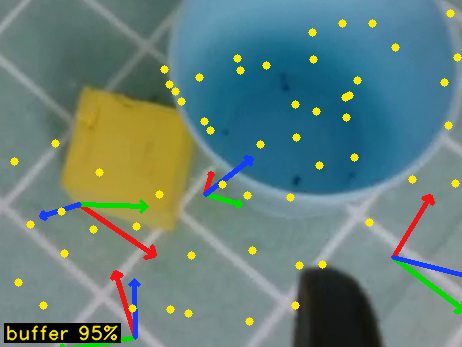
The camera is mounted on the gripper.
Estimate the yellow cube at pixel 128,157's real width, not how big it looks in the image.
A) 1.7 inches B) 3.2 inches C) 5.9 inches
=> A)
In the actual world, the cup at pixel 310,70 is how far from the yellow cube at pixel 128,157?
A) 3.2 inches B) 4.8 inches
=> A)
